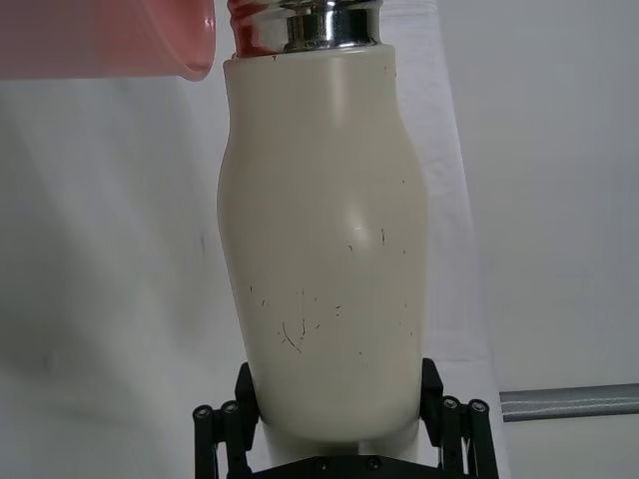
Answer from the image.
| nearest to cam (the point at <131, 114>|the point at <203, 387>) | The point at <131, 114>. |
| nearest to cam (the point at <529, 394>|the point at <296, 127>) | The point at <296, 127>. |
| the point at <510, 228> depth | 64.4 centimeters. |
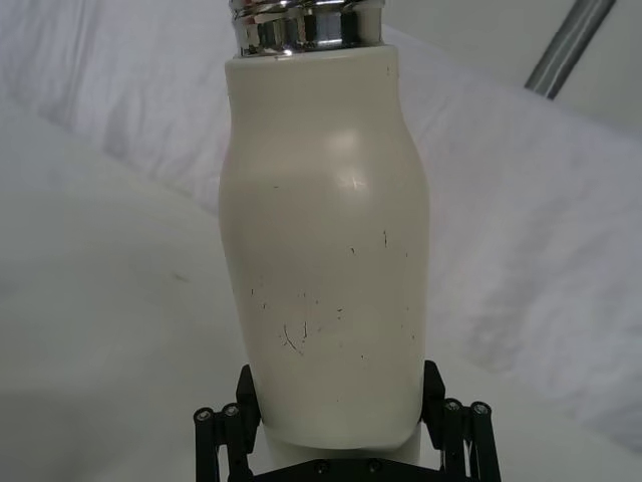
| nearest to cam (the point at <515, 29>|the point at <487, 205>) | The point at <487, 205>. |
| nearest to cam (the point at <318, 436>|the point at <554, 372>) | The point at <318, 436>. |
| the point at <437, 317> depth | 54.8 centimeters. |
